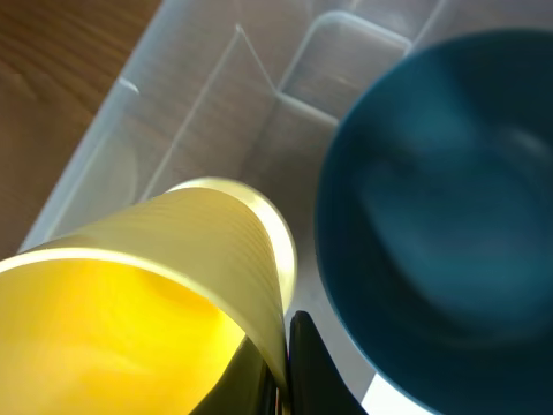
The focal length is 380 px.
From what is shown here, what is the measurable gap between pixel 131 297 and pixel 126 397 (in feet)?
0.110

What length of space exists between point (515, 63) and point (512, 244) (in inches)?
3.93

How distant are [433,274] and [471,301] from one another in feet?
0.082

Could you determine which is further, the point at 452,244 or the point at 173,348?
the point at 452,244

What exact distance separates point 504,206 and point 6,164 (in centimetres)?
34.4

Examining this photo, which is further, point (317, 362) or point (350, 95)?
point (350, 95)

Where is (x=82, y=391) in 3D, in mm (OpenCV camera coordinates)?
(-59, 55, 112)

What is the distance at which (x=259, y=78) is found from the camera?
0.268 metres

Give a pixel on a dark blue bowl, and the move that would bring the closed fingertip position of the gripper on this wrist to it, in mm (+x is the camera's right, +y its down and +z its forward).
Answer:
[479, 197], offset (119, -40, 122)

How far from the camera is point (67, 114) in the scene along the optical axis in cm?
28.0

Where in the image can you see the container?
[179, 137]

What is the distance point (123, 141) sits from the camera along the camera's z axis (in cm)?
27.3

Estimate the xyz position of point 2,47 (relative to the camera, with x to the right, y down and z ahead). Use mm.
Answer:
(-216, -126, 292)

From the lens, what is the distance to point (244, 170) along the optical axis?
0.858 feet

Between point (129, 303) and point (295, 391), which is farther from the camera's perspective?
point (129, 303)

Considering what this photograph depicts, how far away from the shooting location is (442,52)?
16.4cm

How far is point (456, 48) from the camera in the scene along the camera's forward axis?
0.164 m

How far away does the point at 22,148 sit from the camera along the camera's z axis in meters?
0.281

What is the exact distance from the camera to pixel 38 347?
0.106m

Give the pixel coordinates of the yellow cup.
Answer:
(111,311)
